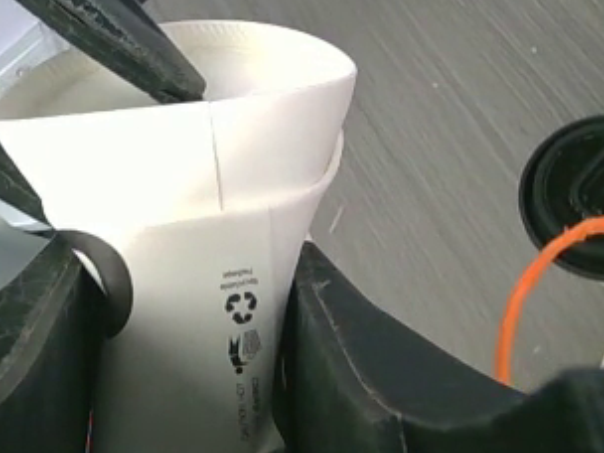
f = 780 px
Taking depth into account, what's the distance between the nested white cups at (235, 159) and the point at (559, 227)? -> 33cm
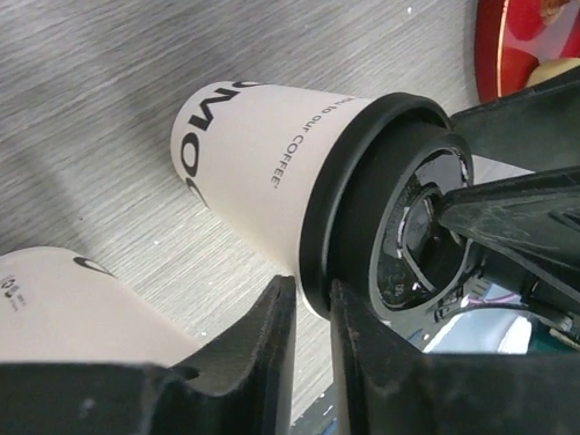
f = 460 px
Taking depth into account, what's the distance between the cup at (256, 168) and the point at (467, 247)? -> 9cm
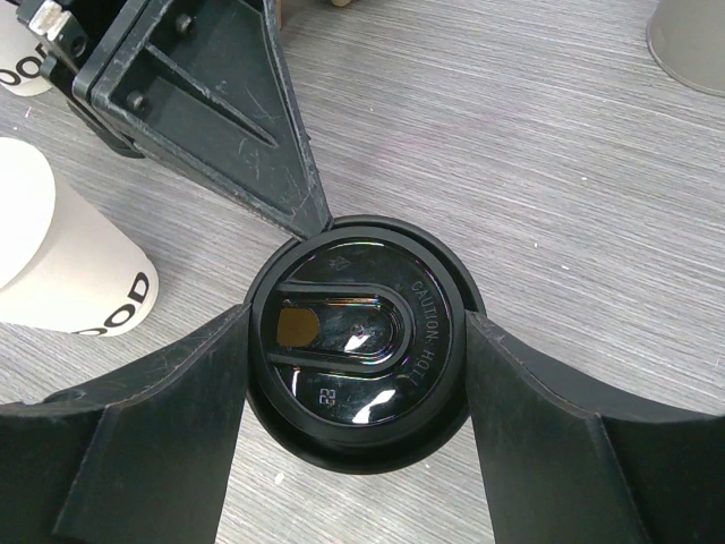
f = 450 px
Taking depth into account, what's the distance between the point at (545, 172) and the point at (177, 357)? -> 26cm
